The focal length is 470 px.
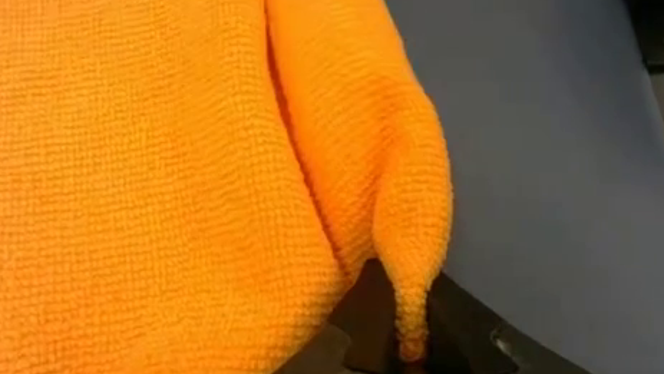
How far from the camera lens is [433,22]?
14.7 cm

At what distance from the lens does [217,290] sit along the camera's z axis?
105 mm

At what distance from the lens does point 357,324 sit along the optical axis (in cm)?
7.3

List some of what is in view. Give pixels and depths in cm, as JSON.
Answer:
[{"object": "towel", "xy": [408, 300], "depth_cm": 8.6}, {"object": "ridge", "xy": [377, 131], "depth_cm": 10.7}]

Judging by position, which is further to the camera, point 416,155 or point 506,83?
point 506,83

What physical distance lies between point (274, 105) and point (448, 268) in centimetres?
6.2

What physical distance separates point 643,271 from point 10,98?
175mm

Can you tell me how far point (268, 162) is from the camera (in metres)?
0.110

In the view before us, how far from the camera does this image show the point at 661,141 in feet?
0.447

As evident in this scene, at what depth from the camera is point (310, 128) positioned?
0.374ft

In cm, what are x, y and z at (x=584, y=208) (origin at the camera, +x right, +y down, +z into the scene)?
(7.4, 0.6, 13.1)

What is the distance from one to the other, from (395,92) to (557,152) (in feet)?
0.203

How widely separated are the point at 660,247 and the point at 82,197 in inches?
6.10

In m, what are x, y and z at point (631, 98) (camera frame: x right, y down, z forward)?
(0.094, -0.028, 0.141)

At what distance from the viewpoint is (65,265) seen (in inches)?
4.26

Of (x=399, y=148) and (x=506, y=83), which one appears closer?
(x=399, y=148)

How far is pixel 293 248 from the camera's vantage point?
10.3cm
